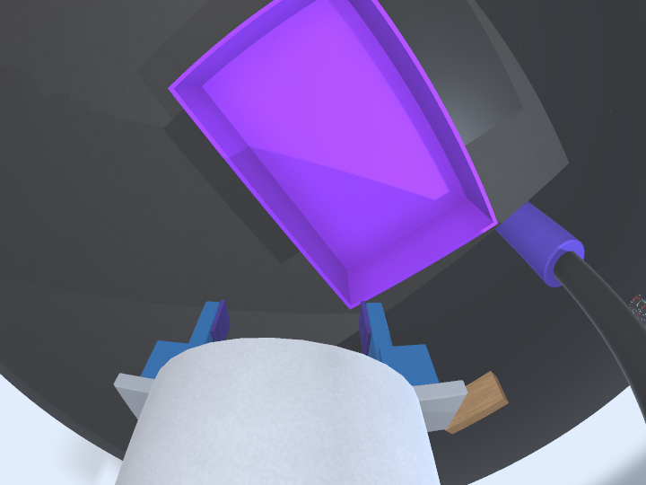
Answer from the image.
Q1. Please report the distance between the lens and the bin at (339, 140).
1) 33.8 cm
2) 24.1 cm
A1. 1

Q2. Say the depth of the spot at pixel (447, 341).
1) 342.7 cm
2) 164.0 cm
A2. 2

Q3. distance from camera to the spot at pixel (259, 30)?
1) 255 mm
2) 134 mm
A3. 1

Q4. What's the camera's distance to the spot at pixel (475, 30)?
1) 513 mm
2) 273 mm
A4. 2

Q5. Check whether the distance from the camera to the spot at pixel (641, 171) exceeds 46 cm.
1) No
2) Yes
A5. 2

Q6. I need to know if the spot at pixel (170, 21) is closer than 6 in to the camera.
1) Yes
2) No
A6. 2

